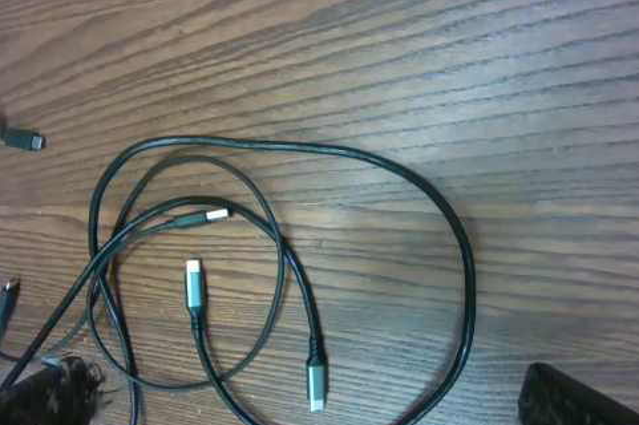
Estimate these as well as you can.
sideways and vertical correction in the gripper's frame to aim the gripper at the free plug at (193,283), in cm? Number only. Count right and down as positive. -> [-7.3, 6.8]
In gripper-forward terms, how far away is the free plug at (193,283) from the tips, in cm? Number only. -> 14.9
